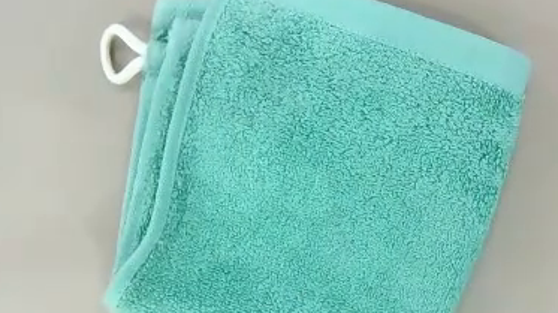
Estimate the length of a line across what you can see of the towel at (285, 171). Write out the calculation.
Physical size: about 17.9 cm
Endpoints: (135, 129), (489, 229)
Size in pixels = sqrt((489 - 135)^2 + (229 - 129)^2) = 368 px
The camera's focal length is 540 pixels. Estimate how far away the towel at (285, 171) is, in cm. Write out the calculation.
Distance from the camera = focal length * physical size / size in pixels = 540 * 17.9 / 368 = 26.3 cm
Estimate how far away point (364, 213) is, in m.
0.247
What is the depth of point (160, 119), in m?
0.244
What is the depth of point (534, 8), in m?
0.248
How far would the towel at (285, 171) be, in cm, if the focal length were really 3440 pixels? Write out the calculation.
Distance from the camera = focal length * physical size / size in pixels = 3440 * 17.9 / 368 = 167.3 cm
